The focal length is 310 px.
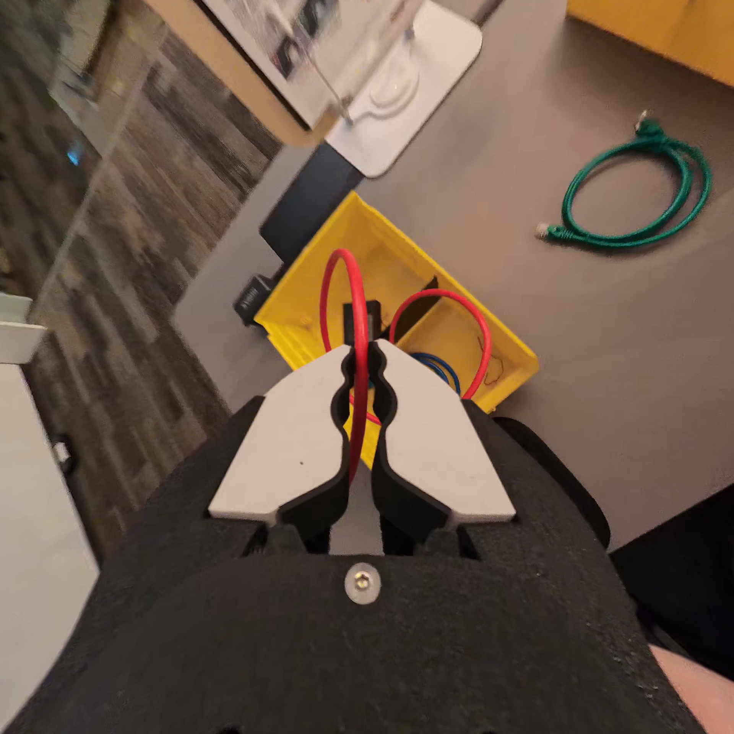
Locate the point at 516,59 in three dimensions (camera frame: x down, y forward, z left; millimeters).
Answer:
(-395, 396, -192)

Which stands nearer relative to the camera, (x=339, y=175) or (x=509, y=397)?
(x=509, y=397)

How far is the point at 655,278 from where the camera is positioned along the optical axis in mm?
335

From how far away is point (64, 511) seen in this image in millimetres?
2095

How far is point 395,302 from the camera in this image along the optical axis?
17.78 inches

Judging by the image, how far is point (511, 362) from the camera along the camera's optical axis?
386mm

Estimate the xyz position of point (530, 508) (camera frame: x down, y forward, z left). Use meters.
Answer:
(0.030, 0.065, -0.035)

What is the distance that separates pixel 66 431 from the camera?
7.525ft

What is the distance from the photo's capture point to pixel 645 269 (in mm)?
339

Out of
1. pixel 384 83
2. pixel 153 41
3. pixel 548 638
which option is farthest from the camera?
pixel 153 41

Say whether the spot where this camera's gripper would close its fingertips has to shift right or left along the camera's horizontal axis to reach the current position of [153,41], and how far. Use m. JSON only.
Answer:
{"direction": "left", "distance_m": 1.322}

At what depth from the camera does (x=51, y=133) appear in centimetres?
247.4

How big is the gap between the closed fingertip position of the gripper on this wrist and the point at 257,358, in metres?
0.465

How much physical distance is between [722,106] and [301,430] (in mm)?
530

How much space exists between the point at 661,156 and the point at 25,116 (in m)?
4.497

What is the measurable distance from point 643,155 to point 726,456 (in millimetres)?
331

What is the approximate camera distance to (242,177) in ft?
5.159

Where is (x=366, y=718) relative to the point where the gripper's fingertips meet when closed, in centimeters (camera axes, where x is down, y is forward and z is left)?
(5.1, -10.7, -0.1)

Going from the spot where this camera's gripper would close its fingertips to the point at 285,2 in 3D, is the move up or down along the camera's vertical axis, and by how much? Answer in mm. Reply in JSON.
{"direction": "up", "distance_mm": 323}

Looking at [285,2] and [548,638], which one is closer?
[548,638]

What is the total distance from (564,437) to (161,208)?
2.331 m

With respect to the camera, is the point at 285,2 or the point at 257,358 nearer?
the point at 285,2

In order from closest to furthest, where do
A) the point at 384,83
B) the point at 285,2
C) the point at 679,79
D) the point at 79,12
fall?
the point at 285,2
the point at 679,79
the point at 384,83
the point at 79,12

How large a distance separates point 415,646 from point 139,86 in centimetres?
302.6

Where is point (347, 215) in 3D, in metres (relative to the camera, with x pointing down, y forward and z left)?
(-0.190, 0.387, 0.025)

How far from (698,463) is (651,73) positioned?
42.6 centimetres

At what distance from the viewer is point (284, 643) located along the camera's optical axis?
4.3 cm
